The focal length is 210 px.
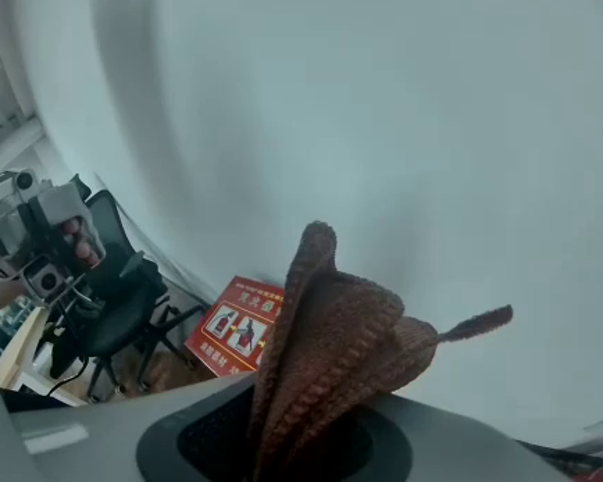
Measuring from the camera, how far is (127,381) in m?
0.86

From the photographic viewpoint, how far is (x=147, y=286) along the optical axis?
85.4 centimetres

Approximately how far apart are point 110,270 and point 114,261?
0.187 ft

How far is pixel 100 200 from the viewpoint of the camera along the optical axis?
0.83m

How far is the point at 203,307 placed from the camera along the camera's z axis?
3.768ft

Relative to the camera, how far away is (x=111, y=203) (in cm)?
85.3

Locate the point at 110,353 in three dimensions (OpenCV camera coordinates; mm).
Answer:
(-855, 473, 629)

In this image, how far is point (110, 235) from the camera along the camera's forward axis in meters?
0.87

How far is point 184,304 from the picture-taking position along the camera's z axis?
4.305 feet

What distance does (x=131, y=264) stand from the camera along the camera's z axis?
71.7 cm

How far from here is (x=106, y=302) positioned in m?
0.87

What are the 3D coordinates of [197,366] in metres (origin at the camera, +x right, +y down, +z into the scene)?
(-0.522, 0.621, 0.859)

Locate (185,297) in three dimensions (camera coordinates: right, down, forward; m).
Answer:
(-0.861, 0.404, 1.374)
